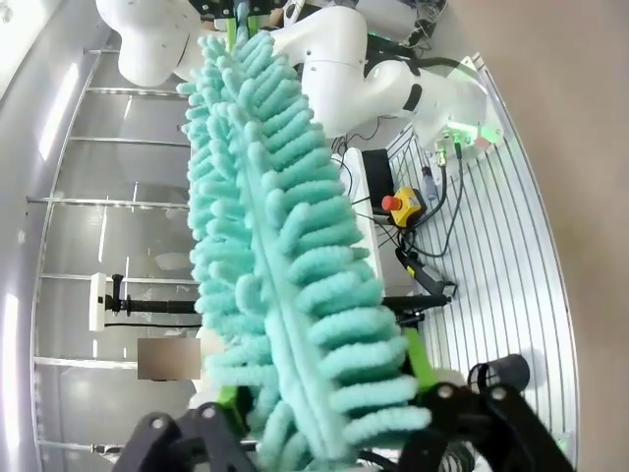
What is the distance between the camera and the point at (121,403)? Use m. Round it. About 1.99 m.
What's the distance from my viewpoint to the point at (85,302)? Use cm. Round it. Estimated at 213 cm.
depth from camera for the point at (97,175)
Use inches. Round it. Somewhere near 96 in.
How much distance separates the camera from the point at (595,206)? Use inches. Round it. Looks like 13 in.
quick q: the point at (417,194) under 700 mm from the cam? No.
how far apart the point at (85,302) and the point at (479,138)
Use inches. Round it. Close to 100 in.
